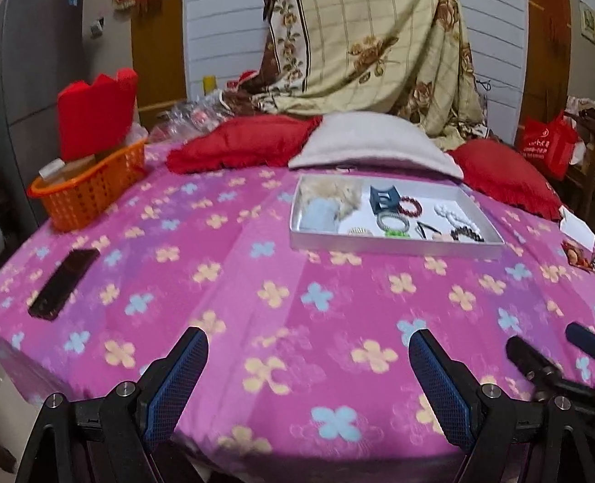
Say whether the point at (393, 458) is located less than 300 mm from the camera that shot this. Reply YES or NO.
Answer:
YES
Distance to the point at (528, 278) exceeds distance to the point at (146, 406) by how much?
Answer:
~255 mm
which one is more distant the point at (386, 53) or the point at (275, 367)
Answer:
the point at (386, 53)
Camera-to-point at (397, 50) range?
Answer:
~897 mm
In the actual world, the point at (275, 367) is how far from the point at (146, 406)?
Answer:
~198 mm
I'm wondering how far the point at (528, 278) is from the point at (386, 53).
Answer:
~1035 mm
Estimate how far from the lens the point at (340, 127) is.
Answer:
~667 mm
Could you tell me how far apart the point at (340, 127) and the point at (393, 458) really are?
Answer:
~682 mm
